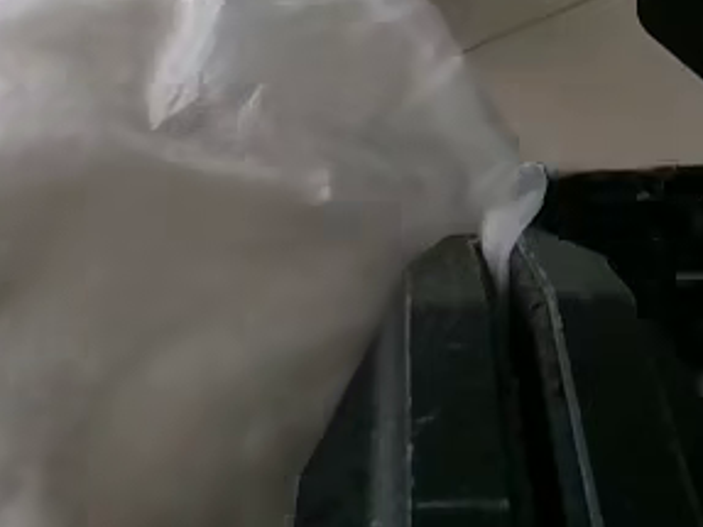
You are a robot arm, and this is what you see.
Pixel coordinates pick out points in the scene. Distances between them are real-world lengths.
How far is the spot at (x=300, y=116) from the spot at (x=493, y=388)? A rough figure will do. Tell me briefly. Somewhere around 4 centimeters.
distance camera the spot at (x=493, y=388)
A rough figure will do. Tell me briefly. It's 7 centimeters away.
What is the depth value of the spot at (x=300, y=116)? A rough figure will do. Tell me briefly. The spot at (x=300, y=116) sits about 10 centimeters away.
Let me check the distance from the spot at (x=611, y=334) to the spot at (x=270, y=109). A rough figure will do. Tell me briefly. About 5 centimeters apart.
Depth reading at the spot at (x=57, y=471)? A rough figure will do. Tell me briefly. Around 8 centimeters.
